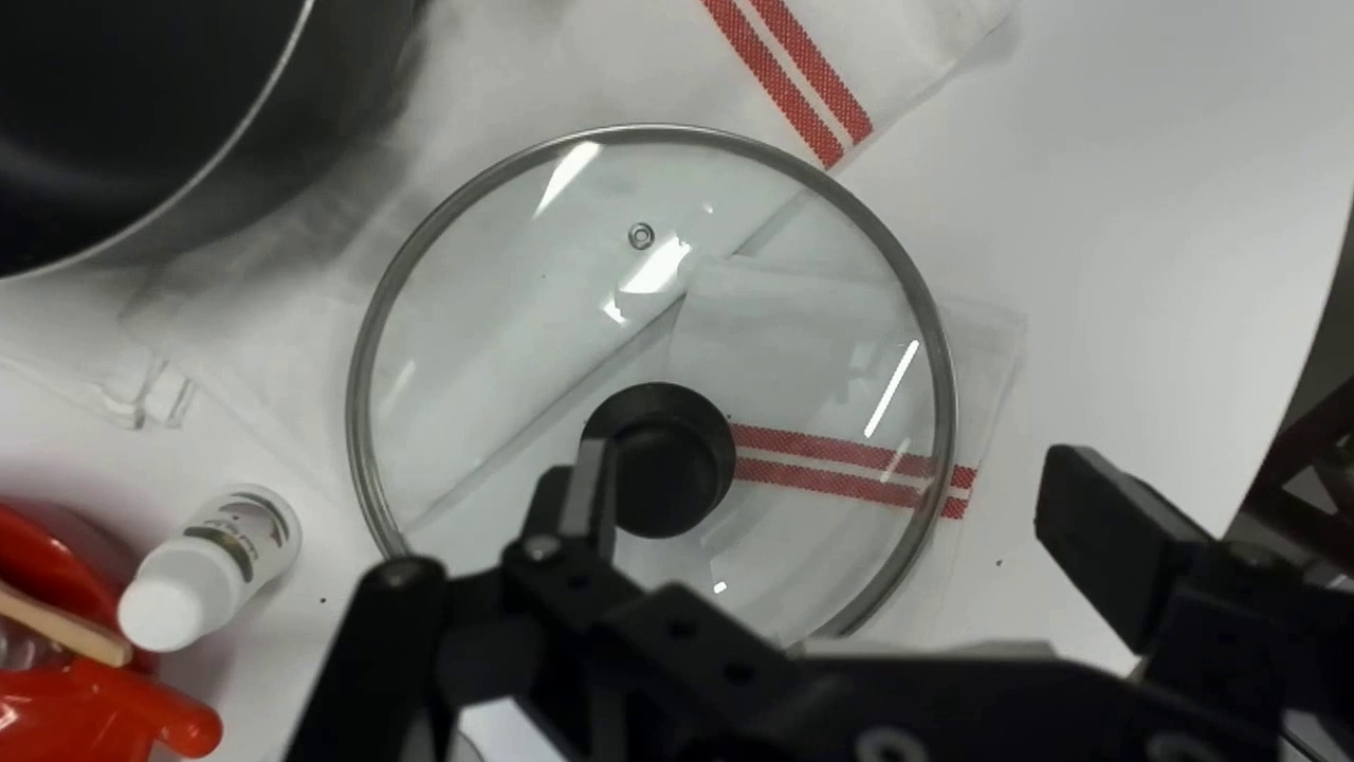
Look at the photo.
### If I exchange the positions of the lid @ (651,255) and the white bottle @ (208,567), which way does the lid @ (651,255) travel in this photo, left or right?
left

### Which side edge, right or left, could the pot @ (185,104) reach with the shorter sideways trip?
left

